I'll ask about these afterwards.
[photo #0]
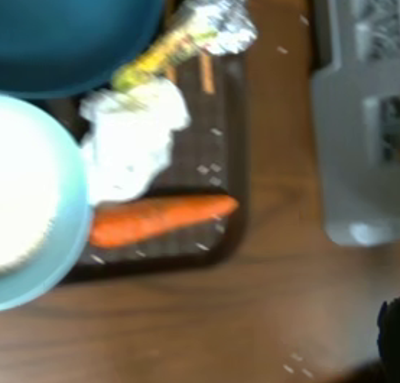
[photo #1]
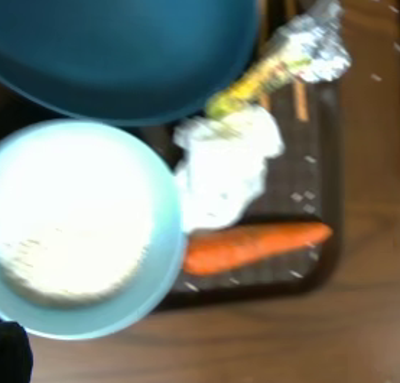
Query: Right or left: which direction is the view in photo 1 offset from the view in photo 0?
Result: left
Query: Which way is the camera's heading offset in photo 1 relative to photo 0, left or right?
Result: left
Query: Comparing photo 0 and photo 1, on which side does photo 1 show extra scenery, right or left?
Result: left
